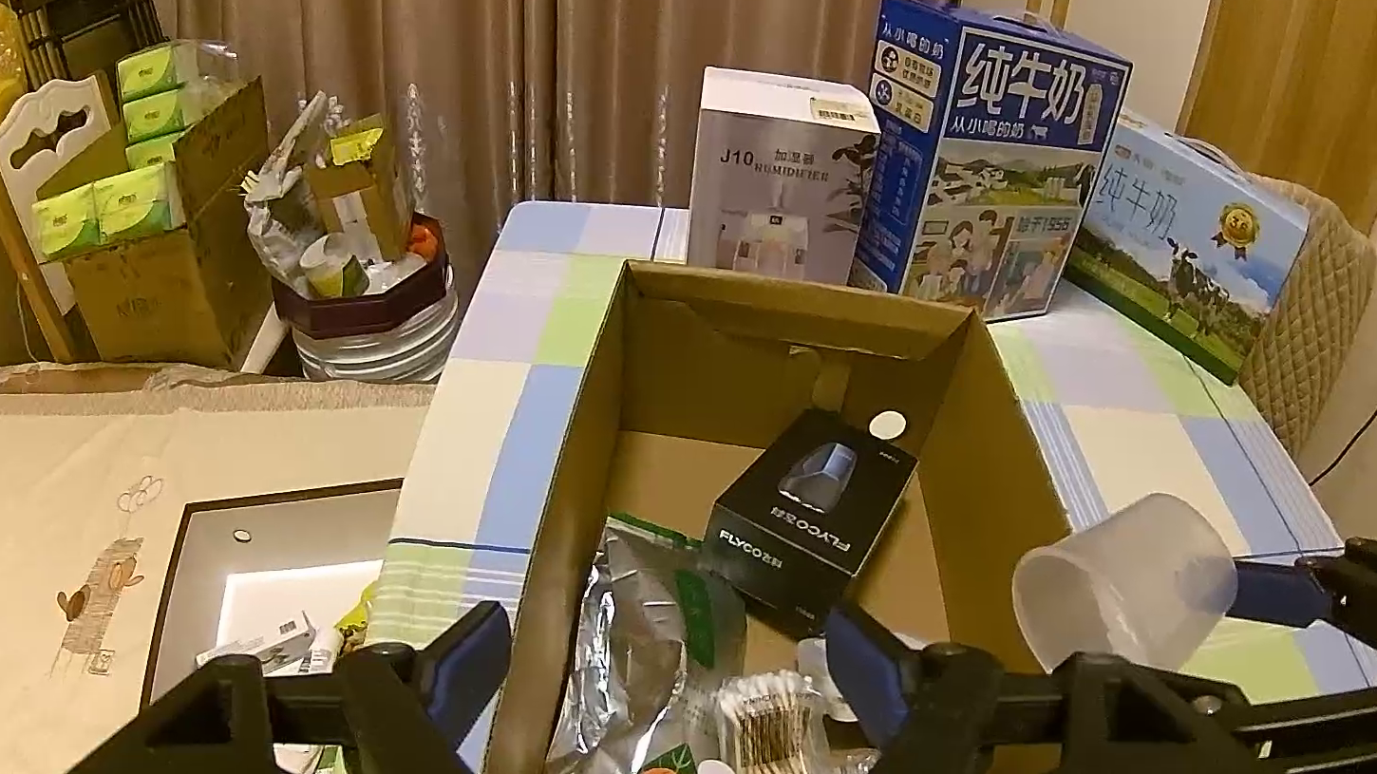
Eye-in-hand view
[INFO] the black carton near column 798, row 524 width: 7.8 cm
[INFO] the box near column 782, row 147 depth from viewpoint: 48.0 cm
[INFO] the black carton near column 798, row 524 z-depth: 34.8 cm
